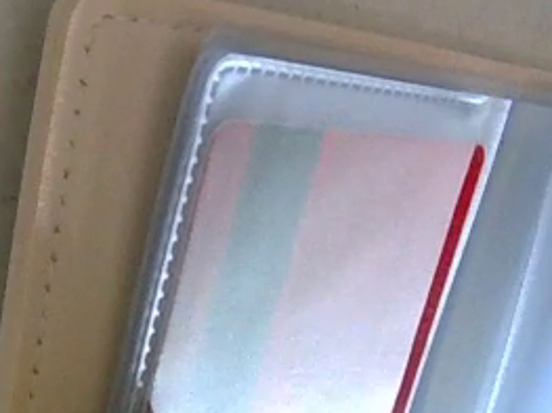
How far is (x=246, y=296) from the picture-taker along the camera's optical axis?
0.10 m

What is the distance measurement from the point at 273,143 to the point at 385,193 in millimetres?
21

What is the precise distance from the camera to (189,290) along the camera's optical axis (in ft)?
0.31

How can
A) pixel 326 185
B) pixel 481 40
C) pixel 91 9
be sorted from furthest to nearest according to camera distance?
1. pixel 481 40
2. pixel 326 185
3. pixel 91 9

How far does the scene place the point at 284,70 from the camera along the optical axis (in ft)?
0.31

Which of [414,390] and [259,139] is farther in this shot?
[414,390]

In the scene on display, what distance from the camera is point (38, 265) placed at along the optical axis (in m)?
0.08

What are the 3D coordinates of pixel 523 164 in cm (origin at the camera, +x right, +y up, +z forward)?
(3.6, 0.6, 12.6)

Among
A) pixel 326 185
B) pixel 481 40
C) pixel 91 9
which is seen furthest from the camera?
pixel 481 40

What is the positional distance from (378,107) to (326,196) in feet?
0.04

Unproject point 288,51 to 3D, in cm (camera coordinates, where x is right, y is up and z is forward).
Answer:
(0.1, 1.8, 9.6)

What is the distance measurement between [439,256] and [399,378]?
0.02 meters

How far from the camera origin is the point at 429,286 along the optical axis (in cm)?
12.2

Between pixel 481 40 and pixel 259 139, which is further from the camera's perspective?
pixel 481 40

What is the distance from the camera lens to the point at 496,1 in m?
0.12

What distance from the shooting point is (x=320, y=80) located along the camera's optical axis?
0.318 feet

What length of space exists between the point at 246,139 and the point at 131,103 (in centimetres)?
1.5

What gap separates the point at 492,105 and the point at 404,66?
15 mm

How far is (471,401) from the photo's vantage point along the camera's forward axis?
139mm

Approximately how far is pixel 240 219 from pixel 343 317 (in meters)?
0.03

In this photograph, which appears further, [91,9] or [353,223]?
[353,223]

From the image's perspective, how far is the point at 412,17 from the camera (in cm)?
11.3

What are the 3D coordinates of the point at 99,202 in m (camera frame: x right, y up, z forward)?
(-0.019, 0.000, 0.085)
